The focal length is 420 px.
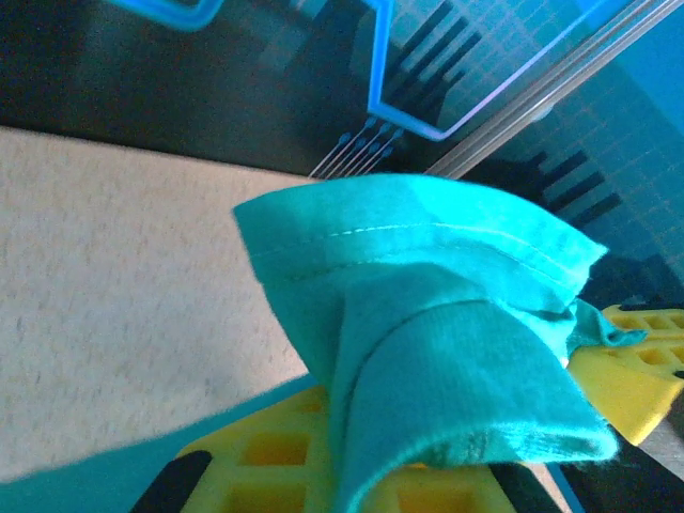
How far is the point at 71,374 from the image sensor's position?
281 millimetres

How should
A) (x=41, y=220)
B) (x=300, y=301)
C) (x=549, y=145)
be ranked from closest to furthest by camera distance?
(x=300, y=301), (x=41, y=220), (x=549, y=145)

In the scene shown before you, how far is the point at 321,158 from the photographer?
0.608 meters

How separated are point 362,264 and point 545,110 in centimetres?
73.8

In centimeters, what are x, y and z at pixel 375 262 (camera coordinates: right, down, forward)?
(0.7, 0.1, 8.4)

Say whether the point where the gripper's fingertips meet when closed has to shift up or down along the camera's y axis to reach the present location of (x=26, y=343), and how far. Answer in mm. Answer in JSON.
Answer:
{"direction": "down", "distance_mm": 24}

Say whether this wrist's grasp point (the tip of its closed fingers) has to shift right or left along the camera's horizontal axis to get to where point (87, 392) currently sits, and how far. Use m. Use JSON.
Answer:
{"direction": "left", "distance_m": 0.176}

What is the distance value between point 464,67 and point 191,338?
19.29 inches

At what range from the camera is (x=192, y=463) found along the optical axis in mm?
61

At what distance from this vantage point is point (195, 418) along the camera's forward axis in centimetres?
32.2

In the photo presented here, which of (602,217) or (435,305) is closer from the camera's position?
(435,305)

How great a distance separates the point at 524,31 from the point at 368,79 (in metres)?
0.235

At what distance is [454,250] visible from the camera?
8.8 cm

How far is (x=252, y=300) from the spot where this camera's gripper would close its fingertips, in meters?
0.346

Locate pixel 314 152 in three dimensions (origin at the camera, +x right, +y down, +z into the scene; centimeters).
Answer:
(-3.8, -14.6, 58.6)

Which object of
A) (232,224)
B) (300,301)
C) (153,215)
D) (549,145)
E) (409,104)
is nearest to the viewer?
(300,301)

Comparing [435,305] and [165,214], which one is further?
[165,214]

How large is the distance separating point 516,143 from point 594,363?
2.093 feet

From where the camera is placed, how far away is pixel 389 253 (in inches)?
3.29

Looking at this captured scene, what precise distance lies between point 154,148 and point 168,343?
0.223 metres

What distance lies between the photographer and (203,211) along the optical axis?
1.472 feet

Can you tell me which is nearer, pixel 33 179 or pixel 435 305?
pixel 435 305

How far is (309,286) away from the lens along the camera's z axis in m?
0.085

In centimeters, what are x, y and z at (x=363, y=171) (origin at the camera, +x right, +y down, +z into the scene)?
(3.7, -14.1, 69.5)

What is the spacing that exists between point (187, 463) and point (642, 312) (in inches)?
8.19

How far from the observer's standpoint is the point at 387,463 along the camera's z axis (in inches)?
1.95

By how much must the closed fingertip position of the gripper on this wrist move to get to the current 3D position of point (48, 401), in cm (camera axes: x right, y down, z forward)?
(-19.0, 5.9, 17.1)
